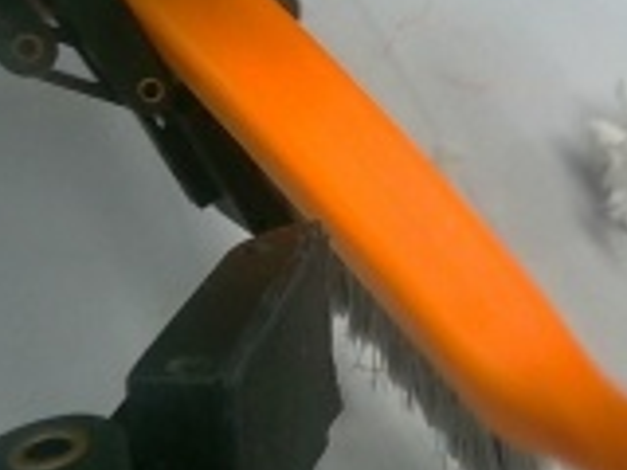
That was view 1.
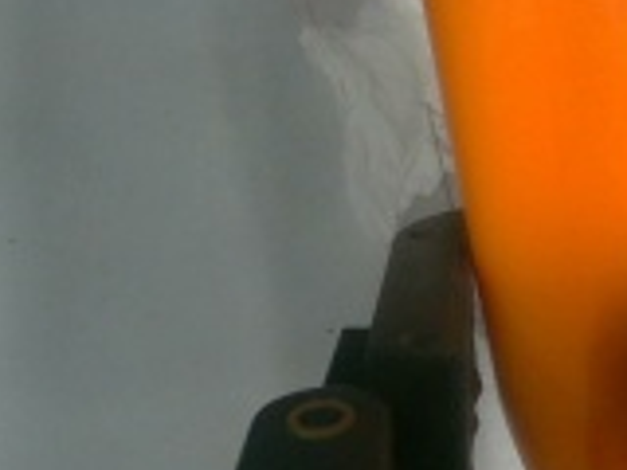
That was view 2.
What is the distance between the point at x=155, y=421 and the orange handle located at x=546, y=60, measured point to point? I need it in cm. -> Just about 12.6 centimeters.
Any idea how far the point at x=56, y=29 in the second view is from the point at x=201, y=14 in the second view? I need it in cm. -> About 3.2 centimeters.
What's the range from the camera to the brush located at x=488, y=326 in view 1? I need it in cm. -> Depth: 11.4 centimeters.
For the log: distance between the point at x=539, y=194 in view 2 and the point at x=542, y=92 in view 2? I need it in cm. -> Roughly 1.0 centimeters in a straight line.
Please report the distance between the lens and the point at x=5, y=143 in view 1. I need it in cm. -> The depth is 32.2 centimeters.
